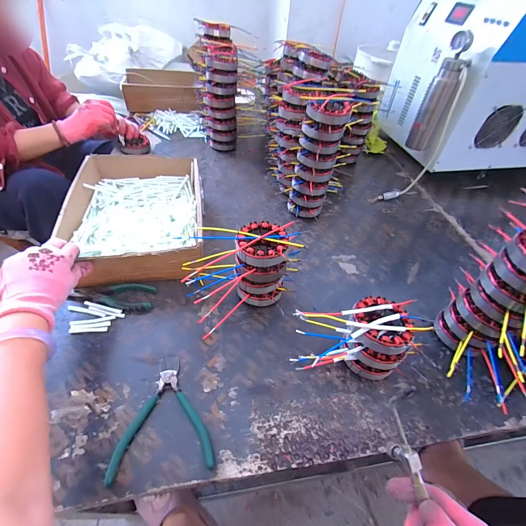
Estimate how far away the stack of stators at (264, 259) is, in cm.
49.5
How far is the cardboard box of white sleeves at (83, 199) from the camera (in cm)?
58.8
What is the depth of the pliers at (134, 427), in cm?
37.9
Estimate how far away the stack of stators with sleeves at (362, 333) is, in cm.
42.4
